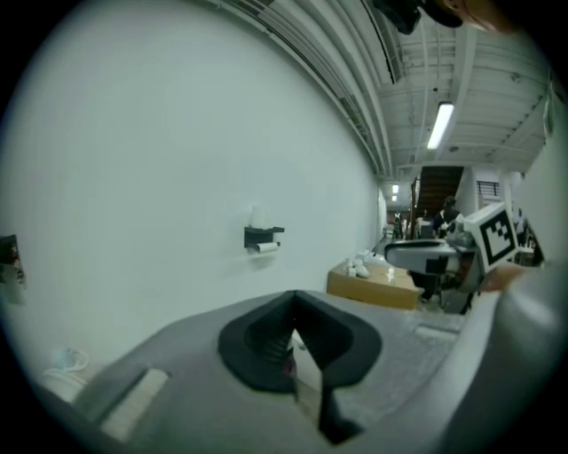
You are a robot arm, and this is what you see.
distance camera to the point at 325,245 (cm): 117.7
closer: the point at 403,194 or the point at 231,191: point at 231,191
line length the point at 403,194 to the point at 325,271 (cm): 641.9
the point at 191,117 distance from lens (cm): 36.2
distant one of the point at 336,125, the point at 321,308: point at 336,125
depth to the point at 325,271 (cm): 121.5
